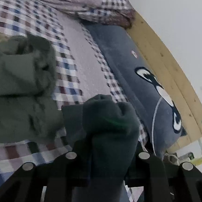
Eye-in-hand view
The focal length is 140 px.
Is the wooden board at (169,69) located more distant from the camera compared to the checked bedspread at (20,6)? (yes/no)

Yes

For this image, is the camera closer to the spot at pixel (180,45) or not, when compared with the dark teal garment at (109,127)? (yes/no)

No

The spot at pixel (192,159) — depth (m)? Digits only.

0.883

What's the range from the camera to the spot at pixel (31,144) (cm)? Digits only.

24.9

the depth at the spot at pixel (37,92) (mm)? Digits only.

268

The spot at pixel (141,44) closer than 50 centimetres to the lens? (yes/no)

No

